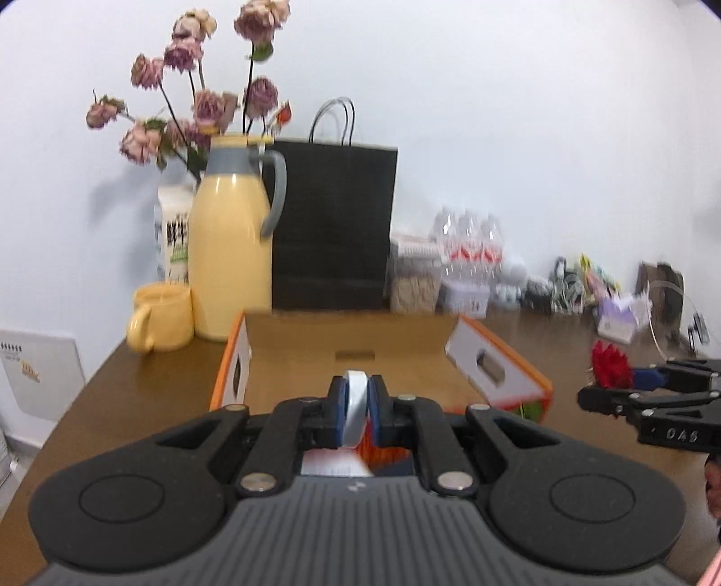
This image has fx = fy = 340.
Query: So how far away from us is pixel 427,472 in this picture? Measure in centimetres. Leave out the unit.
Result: 6.3
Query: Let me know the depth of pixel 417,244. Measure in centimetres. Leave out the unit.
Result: 63.7
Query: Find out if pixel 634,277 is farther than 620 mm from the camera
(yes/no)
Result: yes
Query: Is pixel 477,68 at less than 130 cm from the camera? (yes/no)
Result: yes
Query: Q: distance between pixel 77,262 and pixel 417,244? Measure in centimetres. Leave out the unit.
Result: 82.2
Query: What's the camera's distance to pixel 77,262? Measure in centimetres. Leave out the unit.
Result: 62.7
